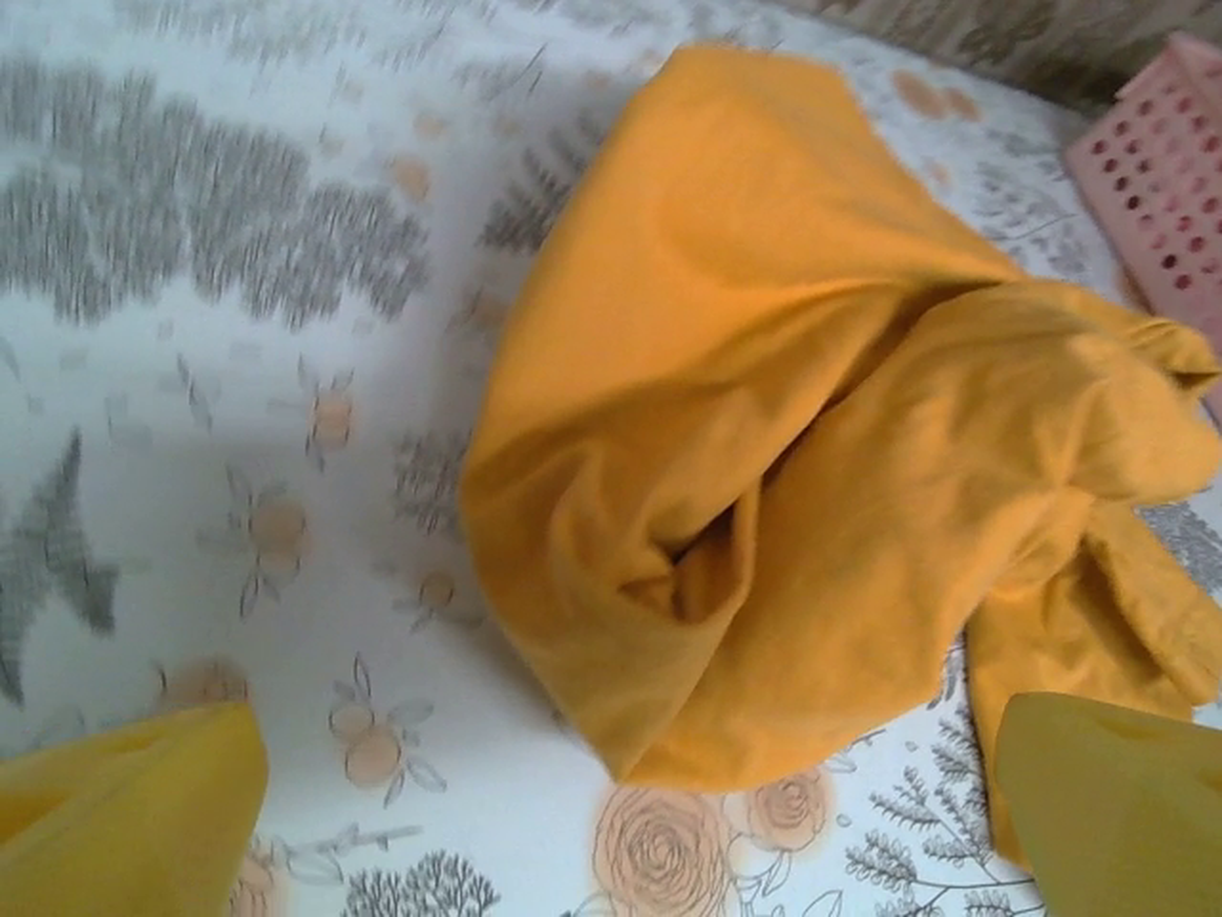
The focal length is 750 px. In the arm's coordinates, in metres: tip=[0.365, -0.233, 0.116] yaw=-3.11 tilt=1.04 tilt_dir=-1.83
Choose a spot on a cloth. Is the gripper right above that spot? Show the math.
Cloth: pixel (791, 430)
Going straight down, the gripper lands at: (441, 800)
Error right in the image: about 0.066 m
Error up in the image: about 0.084 m
Image right, in the arm's axes = (cos(yaw), sin(yaw)) = (cos(-3.11), sin(-3.11)) = (-1.000, -0.032)
Image up, in the arm's axes = (-sin(yaw), cos(yaw)) = (0.032, -1.000)
Move = error right * image right + error up * image up = 0.066 * (-1.000, -0.032) + 0.084 * (0.032, -1.000) = (-0.063, -0.086) m
New position = tip + move = (0.365, -0.233) + (-0.063, -0.086) = (0.302, -0.319) m
Distance to move = sqrt((-0.063)^2 + (-0.086)^2) = 0.107 m
Lined up (within 0.02 m)? 0.107 >= 0.02, so no
